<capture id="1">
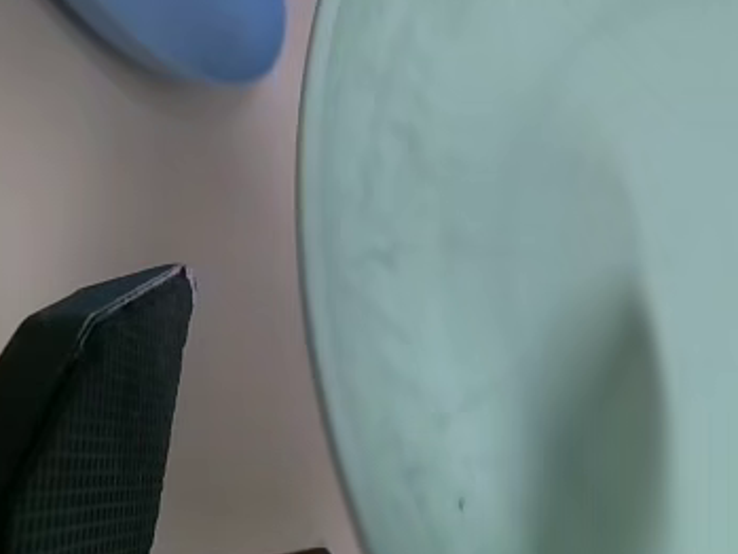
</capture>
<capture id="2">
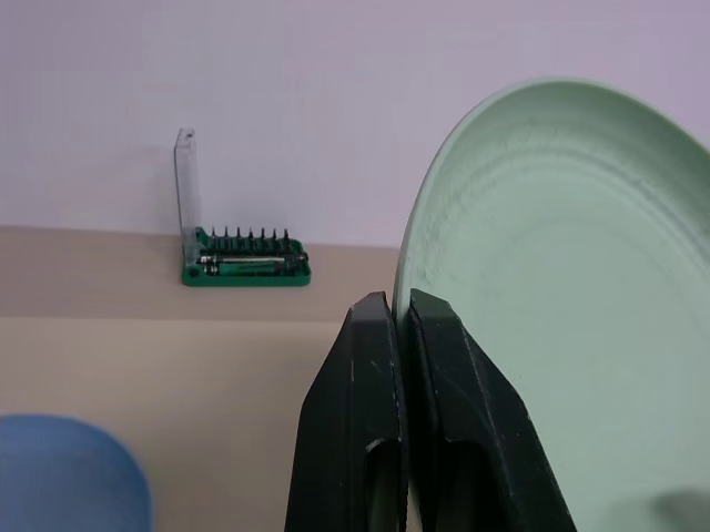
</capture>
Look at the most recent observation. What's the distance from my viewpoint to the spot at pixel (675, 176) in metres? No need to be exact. 0.17 m.
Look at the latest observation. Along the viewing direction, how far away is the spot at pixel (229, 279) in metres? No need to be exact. 0.52 m.
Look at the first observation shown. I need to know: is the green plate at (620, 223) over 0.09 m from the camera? Yes.
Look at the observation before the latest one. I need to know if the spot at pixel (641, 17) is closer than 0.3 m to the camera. Yes.
